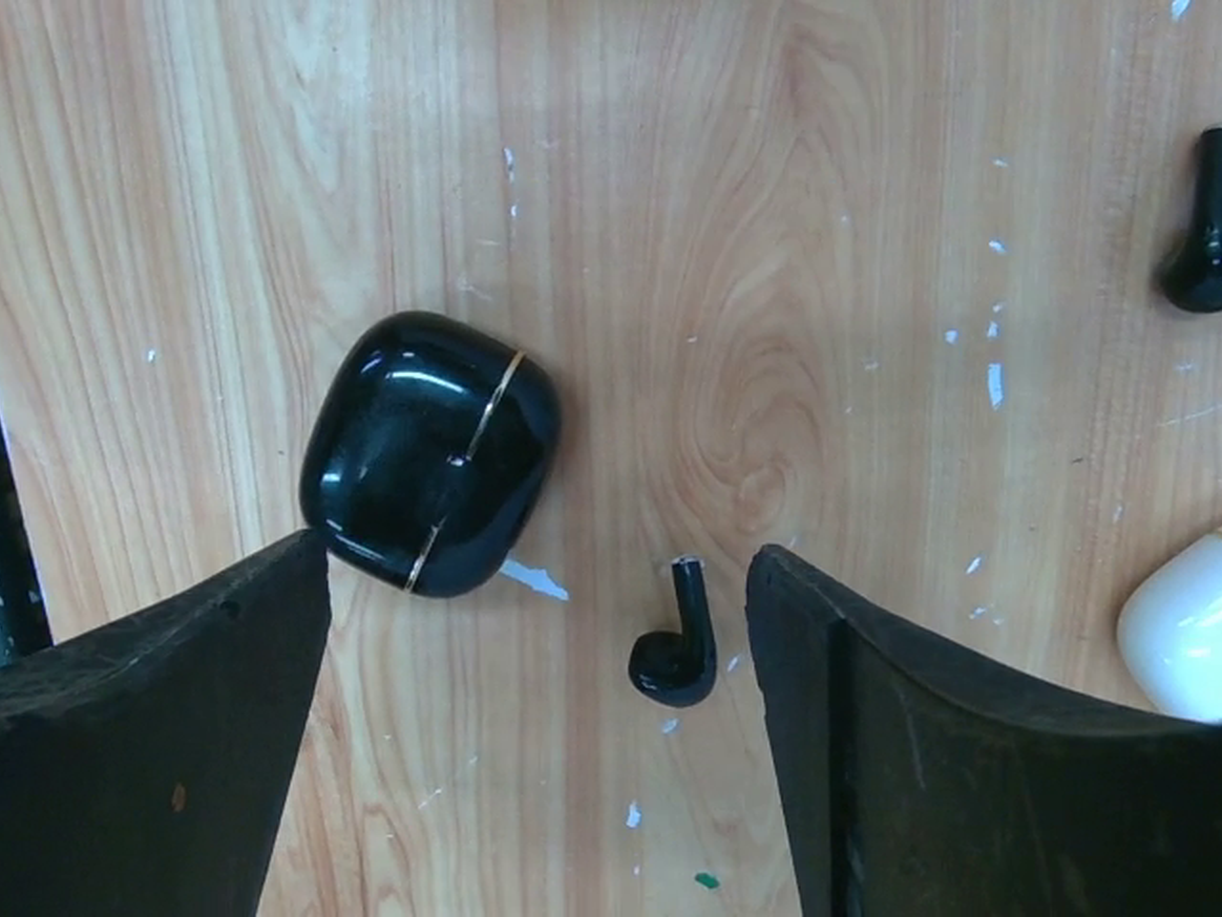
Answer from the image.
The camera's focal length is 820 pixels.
The glossy black charging case has a depth from the camera of 148 millimeters.
To grasp the glossy black charging case, the gripper must open about 43 millimeters.
The estimated depth of the black earbud at pixel [674, 658] from the camera is 170 millimeters.
